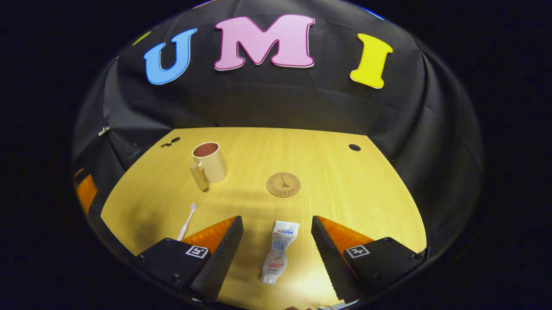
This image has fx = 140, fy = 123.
Verify: pixel (265, 137) has smaller depth from the camera than pixel (230, 182). Return a boolean.
false
Compare pixel (287, 197) with pixel (315, 128): which one is closer to the camera?
pixel (287, 197)
For this photo, is pixel (325, 242) or pixel (286, 154) closer to the camera?
pixel (325, 242)
distance from camera to pixel (362, 71)?
366 millimeters
Find the real distance, not the image one, between pixel (362, 71) and pixel (287, 197).
600 millimeters
